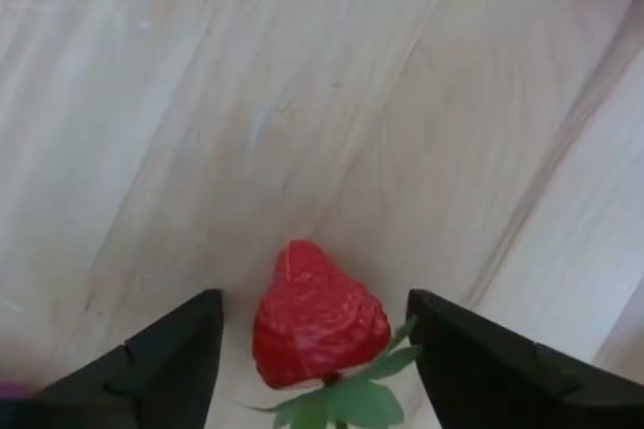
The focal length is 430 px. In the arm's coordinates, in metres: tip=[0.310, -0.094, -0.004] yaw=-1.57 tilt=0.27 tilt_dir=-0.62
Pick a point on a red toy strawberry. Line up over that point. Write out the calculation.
Red toy strawberry: pixel (318, 332)
Going straight down, the gripper lands at: (318, 312)
Error right in the picture ≈ -0.005 m
Error up in the picture ≈ 0.003 m
Picture right, in the arm's axes = (cos(yaw), sin(yaw)) = (cos(-1.57), sin(-1.57)) = (0.001, -1.000)
Picture up, in the arm's axes = (-sin(yaw), cos(yaw)) = (1.000, 0.001)
Move = error right · picture right + error up · picture up = -0.005 · (0.001, -1.000) + 0.003 · (1.000, 0.001) = (0.003, 0.005) m
Target = tip + move = (0.310, -0.094) + (0.003, 0.005) = (0.313, -0.089) m
Length of the move = √(0.003² + 0.005²) = 0.006 m
Lined up before moving (within 0.02 m)? 0.006 < 0.02, so yes
